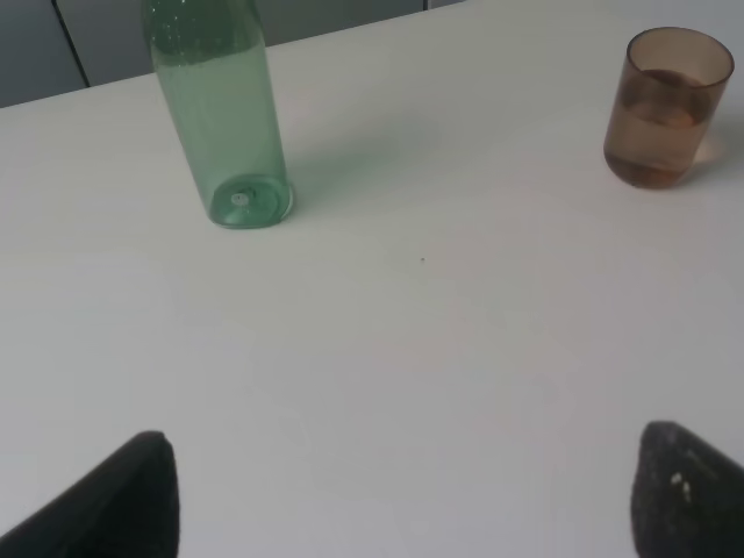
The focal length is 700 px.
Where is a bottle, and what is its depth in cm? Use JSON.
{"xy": [222, 116], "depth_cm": 43.9}
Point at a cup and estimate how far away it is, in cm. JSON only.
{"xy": [669, 111], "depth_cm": 46.8}
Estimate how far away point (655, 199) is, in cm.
52.1
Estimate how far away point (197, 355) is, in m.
0.443
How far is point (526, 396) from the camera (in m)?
0.413
